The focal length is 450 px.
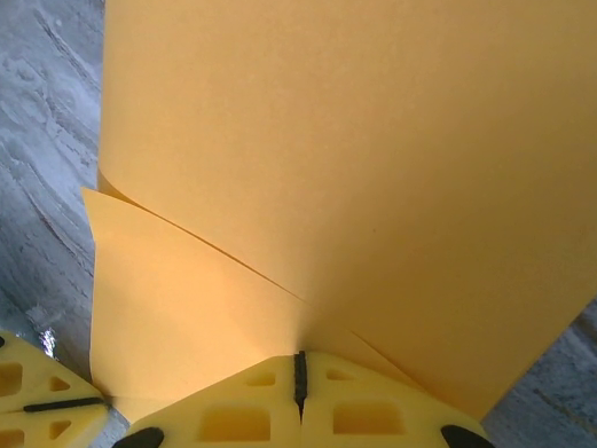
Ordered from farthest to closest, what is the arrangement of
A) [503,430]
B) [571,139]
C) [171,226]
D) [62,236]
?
[62,236] > [171,226] > [503,430] > [571,139]

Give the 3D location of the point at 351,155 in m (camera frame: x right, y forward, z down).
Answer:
(0.008, 0.072, -0.011)

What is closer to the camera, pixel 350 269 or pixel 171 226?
pixel 350 269

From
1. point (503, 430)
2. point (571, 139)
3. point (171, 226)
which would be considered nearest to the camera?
point (571, 139)

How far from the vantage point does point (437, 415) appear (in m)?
0.067

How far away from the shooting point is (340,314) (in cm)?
8.5

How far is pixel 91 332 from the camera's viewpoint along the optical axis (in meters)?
0.144

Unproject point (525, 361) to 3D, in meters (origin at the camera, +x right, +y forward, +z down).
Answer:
(0.035, 0.069, 0.021)

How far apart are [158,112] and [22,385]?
103 mm

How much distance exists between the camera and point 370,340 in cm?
8.4

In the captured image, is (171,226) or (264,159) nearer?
(264,159)

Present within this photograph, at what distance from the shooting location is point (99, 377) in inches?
5.95

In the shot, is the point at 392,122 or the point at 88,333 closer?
the point at 392,122

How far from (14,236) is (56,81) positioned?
0.068 metres

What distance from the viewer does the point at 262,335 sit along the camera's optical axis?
3.89 inches

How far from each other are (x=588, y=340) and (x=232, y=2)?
0.245 ft

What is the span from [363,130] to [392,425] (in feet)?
0.153

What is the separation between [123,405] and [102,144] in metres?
0.091

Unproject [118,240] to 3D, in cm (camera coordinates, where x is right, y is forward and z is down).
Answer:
(-4.6, 11.4, 0.4)

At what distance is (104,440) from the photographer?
171 millimetres

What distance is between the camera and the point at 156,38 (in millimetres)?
84

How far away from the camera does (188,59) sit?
8.2 cm
